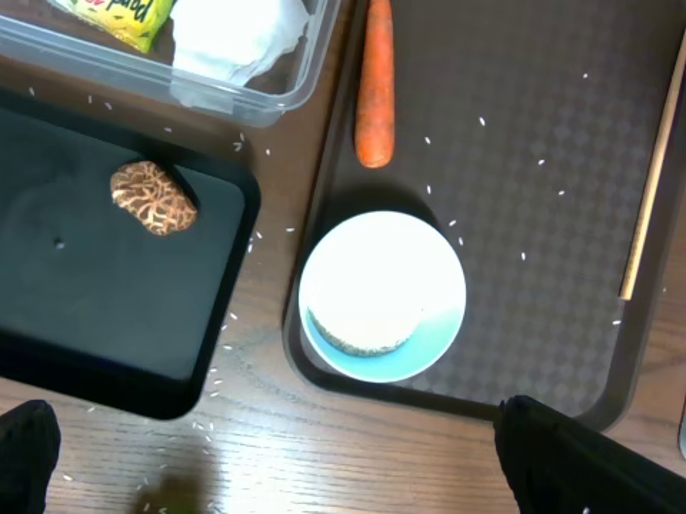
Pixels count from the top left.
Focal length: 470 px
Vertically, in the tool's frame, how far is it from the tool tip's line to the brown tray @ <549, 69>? 0.045 m up
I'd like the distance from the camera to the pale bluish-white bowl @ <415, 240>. 0.337 m
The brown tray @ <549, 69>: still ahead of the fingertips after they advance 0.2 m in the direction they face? Yes
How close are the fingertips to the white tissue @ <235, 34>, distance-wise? 0.305 m
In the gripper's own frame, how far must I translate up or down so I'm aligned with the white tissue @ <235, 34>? 0.070 m up
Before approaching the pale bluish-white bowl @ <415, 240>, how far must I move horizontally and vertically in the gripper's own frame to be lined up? 0.100 m right, 0.065 m down
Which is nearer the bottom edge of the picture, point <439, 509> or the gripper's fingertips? Point <439, 509>
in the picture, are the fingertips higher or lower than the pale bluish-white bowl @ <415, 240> Lower
